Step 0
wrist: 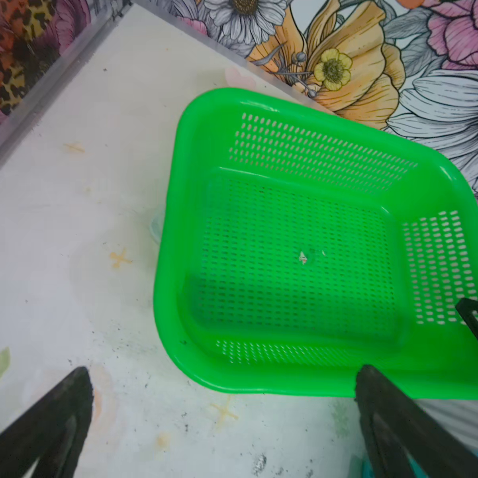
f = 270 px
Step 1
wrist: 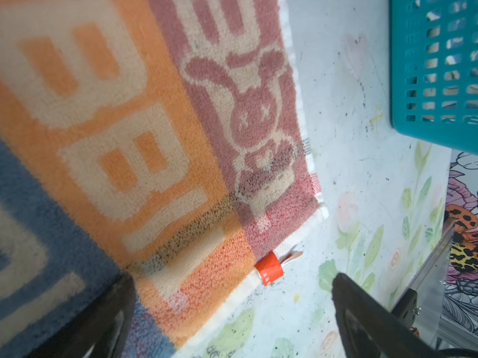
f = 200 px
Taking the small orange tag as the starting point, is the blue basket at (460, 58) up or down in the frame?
up
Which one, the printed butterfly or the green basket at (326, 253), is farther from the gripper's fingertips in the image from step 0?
printed butterfly
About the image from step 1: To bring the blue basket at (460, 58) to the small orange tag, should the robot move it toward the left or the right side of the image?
left
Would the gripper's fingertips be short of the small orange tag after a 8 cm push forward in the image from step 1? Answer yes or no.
no
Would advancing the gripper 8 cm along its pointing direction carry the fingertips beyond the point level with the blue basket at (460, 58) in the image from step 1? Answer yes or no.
no
